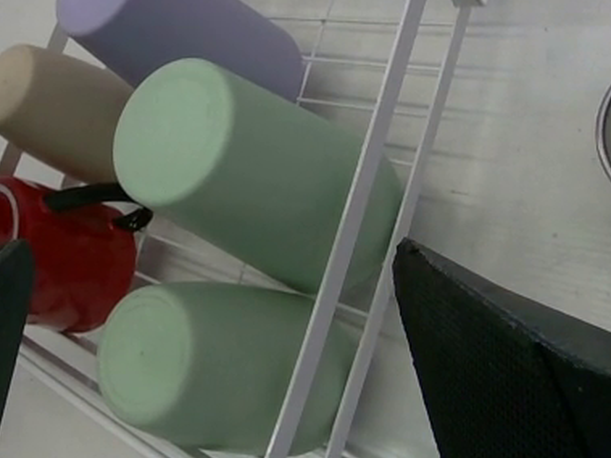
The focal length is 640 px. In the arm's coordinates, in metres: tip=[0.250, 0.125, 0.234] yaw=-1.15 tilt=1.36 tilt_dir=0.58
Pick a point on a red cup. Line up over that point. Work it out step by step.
Red cup: pixel (79, 237)
Where the gripper would land: (483, 339)
Gap right in the picture ≈ -0.189 m
Gap up in the picture ≈ 0.063 m
Picture right, in the arm's axes = (cos(yaw), sin(yaw)) = (cos(-1.15), sin(-1.15)) = (0.408, -0.913)
Picture up, in the arm's axes = (-sin(yaw), cos(yaw)) = (0.913, 0.408)
Move = gap right × picture right + gap up × picture up = -0.189 × (0.408, -0.913) + 0.063 × (0.913, 0.408) = (-0.020, 0.198) m
New position = tip + move = (0.250, 0.125) + (-0.020, 0.198) = (0.230, 0.323) m
Distance to move = √((-0.020)² + 0.198²) = 0.199 m
Already lined up (within 0.02 m)? 0.199 ≥ 0.02, so no
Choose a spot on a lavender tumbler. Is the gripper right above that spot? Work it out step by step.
Lavender tumbler: pixel (133, 4)
Where the gripper would land: (483, 339)
Gap right in the picture ≈ -0.082 m
Gap up in the picture ≈ 0.134 m
Picture right, in the arm's axes = (cos(yaw), sin(yaw)) = (cos(-1.15), sin(-1.15)) = (0.408, -0.913)
Picture up, in the arm's axes = (-sin(yaw), cos(yaw)) = (0.913, 0.408)
Move = gap right × picture right + gap up × picture up = -0.082 × (0.408, -0.913) + 0.134 × (0.913, 0.408) = (0.089, 0.130) m
New position = tip + move = (0.250, 0.125) + (0.089, 0.130) = (0.339, 0.255) m
Distance to move = √(0.089² + 0.130²) = 0.158 m
Lined up (within 0.02 m)? 0.158 ≥ 0.02, so no
